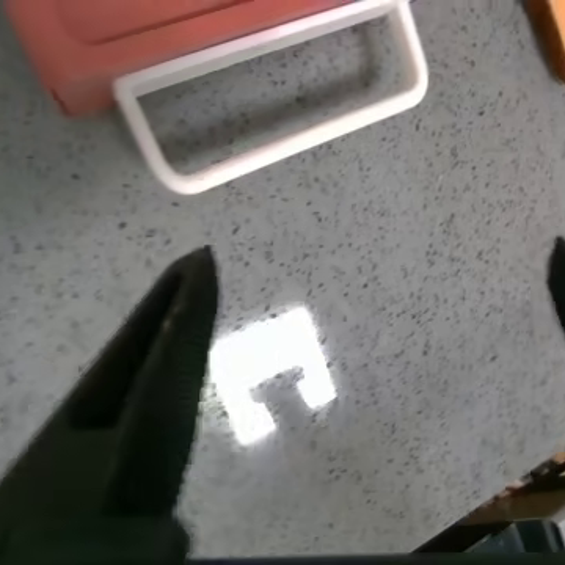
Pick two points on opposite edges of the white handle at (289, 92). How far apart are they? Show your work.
Physical span ≈ 14.8 cm
Opposite edges: (136, 142), (421, 49)
Span in the image = sqrt((421 - 136)^2 + (142 - 49)^2) = 300 px
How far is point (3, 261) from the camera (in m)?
0.240
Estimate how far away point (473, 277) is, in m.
0.350
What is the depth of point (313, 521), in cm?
32.9
